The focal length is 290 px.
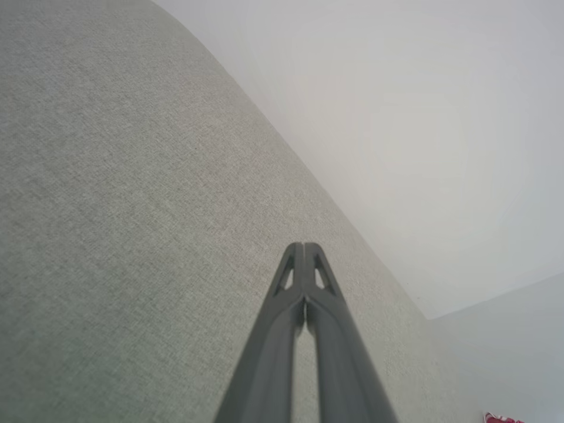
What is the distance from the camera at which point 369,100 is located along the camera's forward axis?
0.569 m

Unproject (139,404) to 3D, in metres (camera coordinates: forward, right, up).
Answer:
(0.152, -0.072, -0.098)

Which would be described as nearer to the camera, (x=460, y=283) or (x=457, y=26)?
(x=457, y=26)

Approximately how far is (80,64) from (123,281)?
17.5 centimetres

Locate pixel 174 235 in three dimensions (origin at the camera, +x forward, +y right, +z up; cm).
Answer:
(20.7, -7.4, -1.6)

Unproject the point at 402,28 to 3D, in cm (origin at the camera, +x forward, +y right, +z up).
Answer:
(48.8, 21.5, 32.9)

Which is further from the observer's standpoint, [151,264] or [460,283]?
[460,283]

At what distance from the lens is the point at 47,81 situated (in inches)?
7.81

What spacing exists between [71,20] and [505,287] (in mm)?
959

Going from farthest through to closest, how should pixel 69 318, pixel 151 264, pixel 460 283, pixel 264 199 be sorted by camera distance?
pixel 460 283 → pixel 264 199 → pixel 151 264 → pixel 69 318

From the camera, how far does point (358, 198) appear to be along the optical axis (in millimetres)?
687

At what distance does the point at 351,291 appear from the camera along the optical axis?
0.329 m

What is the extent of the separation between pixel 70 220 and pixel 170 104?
15.2cm

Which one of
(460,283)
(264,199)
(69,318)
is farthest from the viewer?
(460,283)

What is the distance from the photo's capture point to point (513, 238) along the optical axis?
63.0 centimetres

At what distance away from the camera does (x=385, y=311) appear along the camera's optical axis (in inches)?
14.78

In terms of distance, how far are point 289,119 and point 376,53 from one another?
218mm

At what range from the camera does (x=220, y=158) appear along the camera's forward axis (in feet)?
0.938

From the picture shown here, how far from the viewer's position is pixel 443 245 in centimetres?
69.4

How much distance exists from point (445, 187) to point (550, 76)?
269mm

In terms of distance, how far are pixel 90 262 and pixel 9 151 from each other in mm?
73

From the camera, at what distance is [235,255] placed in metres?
0.235

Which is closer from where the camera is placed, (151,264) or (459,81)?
(151,264)
